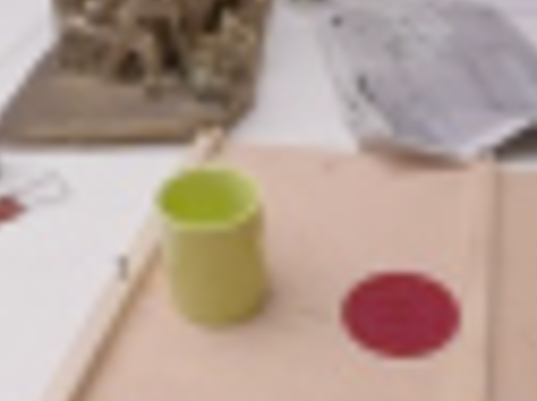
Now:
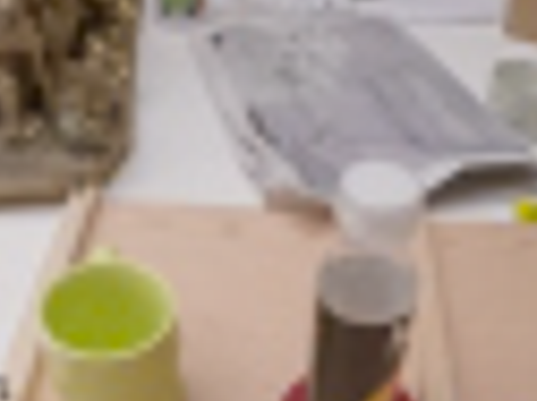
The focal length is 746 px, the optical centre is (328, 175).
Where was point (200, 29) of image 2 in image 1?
[323, 12]
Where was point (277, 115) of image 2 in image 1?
[380, 81]
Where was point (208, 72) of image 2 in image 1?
[327, 47]
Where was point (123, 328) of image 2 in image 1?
[224, 225]
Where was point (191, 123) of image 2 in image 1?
[306, 87]
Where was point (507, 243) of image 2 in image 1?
out of view
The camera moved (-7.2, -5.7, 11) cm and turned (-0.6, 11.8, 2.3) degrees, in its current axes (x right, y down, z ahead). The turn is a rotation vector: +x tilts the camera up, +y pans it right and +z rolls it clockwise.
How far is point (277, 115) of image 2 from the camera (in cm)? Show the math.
In image 1: (380, 81)
Lens distortion: small
Corrected for the turn = (380, 81) rotated by (0.6, -11.8, -2.3) degrees = (222, 73)
Shift in x = 222 − 277 = -55 px
Pixels from centre = 222 − 328 = -106 px
Depth = (focal length × move right − pixels from centre × move ahead) ÷ shift = (746 × (-7.2) − (-106) × 11) ÷ (-55) = (-5371.2 − (-1166)) ÷ (-55) = -4205.2 ÷ (-55) = 76.5 cm
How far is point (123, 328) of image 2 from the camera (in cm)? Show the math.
In image 1: (224, 225)
Lens distortion: too large to triangulate
Depth by eye ≈ 45.2 cm
